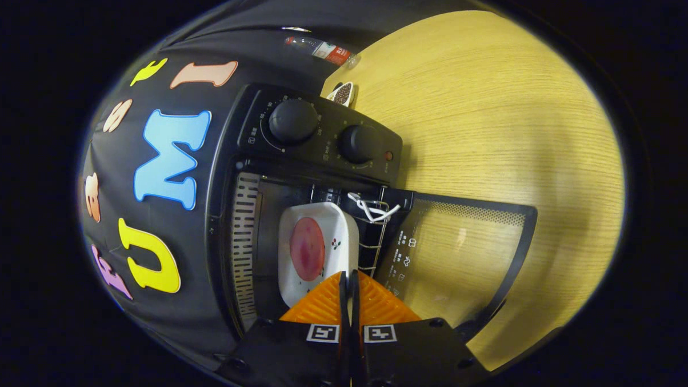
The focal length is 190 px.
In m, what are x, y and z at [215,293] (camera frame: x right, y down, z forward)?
(-0.117, 0.098, 0.112)

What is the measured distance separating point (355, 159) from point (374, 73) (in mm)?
279

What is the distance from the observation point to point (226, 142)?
0.105 meters

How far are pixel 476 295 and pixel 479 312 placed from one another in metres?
0.023

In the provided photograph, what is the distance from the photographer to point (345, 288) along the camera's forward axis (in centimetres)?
11.2

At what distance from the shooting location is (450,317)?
4.87 inches

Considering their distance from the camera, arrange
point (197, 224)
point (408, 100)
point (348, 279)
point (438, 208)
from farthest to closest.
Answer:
point (197, 224) > point (408, 100) > point (438, 208) > point (348, 279)

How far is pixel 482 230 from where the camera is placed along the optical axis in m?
0.126

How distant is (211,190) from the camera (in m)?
0.105

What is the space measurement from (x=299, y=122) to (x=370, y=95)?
0.233 meters

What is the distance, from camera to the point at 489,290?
4.07 inches

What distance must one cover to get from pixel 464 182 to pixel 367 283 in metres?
0.132

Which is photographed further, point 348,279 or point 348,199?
point 348,199

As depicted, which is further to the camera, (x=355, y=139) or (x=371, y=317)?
(x=355, y=139)

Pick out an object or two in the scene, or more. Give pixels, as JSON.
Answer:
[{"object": "wire rack", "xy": [375, 235]}]

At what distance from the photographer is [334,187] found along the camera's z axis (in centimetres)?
16.3

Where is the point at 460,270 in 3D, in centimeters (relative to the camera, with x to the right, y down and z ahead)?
(10.7, 8.0, 13.4)

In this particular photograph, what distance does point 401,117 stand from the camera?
8.76 inches
